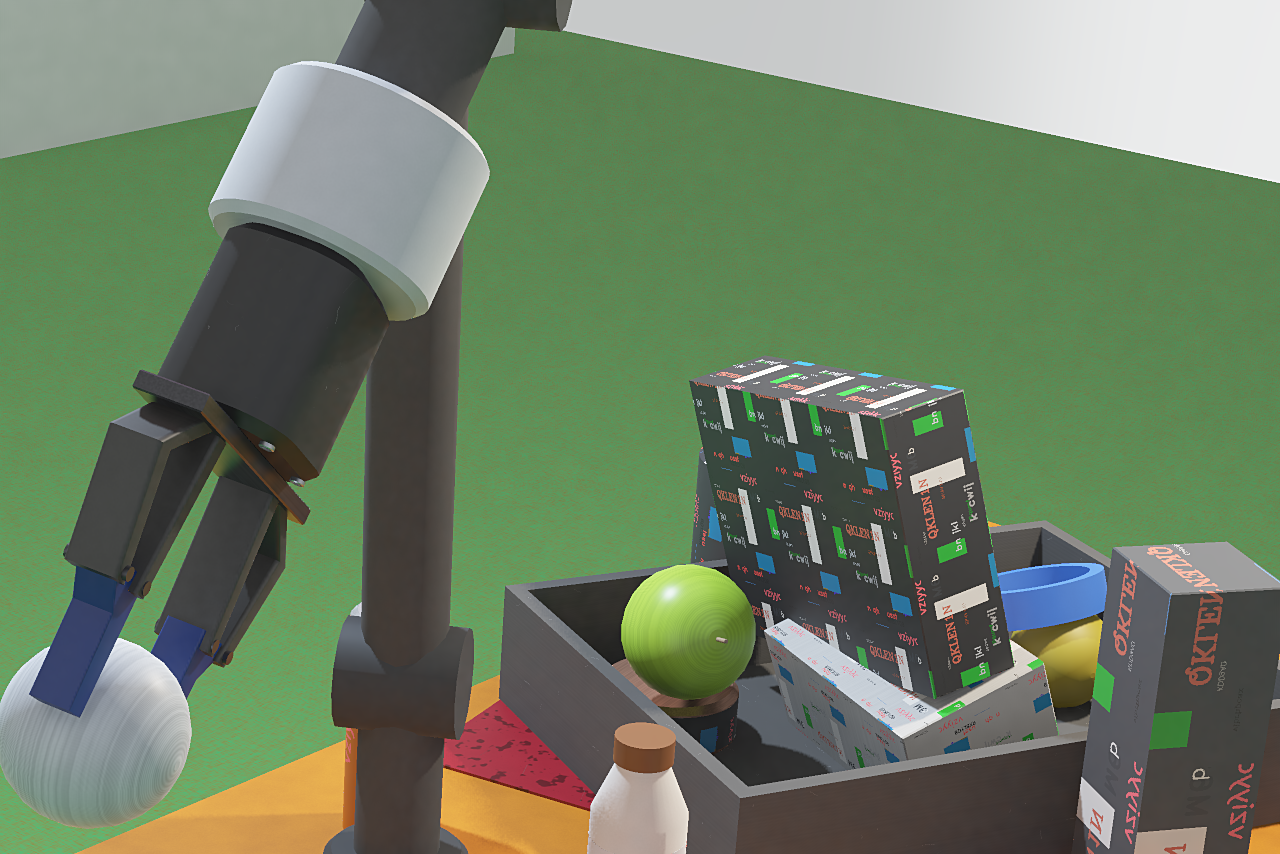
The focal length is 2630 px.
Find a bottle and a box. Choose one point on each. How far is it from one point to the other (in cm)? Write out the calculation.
Bottle: at (640, 797), depth ≈ 127.5 cm
Box: at (857, 516), depth ≈ 147.9 cm
Difference in the image plane ≈ 17.8 cm
Depth difference = 147.9 − 127.5 = 20.4 cm
Total distance = √(difference in the image plane² + depth difference²) = √(17.8² + 20.4²) = 27.1 cm
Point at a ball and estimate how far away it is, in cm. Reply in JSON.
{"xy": [98, 745], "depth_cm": 75.1}
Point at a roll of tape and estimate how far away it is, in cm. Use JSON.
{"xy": [1053, 600], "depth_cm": 162.4}
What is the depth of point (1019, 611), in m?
1.627
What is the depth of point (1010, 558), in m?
1.764
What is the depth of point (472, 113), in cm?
638.1
